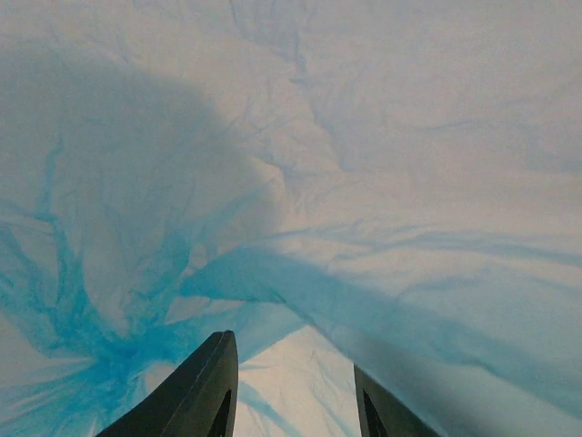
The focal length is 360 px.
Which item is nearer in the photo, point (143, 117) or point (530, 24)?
point (143, 117)

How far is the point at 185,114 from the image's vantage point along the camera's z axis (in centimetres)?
14.4

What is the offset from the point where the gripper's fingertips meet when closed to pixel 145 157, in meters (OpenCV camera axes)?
(-0.060, -0.060, 0.046)

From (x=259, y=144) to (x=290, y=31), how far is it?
49 mm

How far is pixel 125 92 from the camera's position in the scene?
13.4 centimetres

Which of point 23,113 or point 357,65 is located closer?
point 23,113

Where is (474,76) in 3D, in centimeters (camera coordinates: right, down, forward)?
(9.4, -7.7, 18.6)

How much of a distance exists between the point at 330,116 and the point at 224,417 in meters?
0.128

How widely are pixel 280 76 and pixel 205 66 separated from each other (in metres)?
0.032

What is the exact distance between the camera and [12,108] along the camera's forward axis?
124 millimetres

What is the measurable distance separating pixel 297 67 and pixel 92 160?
0.302ft

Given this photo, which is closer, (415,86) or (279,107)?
(279,107)

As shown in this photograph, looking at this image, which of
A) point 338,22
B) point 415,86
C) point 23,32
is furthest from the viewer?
point 415,86

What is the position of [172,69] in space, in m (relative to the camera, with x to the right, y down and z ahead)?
(-0.048, -0.059, 0.138)

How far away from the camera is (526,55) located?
19.2 cm

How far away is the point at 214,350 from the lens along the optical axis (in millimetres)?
78

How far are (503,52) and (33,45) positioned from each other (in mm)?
214

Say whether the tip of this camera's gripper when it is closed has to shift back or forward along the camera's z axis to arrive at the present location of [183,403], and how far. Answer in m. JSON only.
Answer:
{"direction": "back", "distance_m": 0.037}

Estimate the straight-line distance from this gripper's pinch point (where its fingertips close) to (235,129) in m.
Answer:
0.097

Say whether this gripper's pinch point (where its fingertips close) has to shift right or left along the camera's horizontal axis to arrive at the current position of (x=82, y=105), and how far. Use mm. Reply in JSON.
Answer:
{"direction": "left", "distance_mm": 80}

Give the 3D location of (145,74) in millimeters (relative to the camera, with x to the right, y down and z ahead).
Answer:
(-57, -56, 135)

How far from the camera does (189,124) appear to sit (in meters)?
0.146

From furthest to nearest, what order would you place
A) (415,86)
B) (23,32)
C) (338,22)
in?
(415,86) → (338,22) → (23,32)

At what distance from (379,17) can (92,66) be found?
12.2cm

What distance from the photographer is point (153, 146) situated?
14.2 cm

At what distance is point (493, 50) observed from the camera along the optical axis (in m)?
0.185

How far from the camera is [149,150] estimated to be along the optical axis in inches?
5.58
